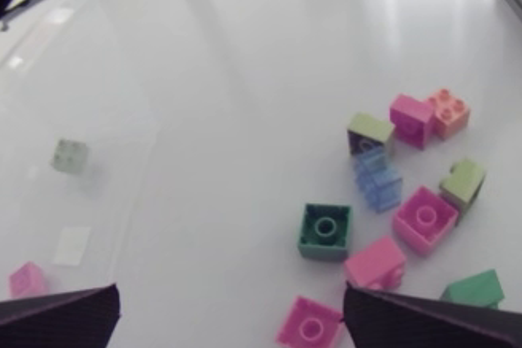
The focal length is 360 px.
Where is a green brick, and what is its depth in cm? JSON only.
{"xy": [325, 234], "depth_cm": 23.2}
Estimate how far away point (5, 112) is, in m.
0.162
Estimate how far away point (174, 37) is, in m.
0.473
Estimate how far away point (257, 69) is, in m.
0.366
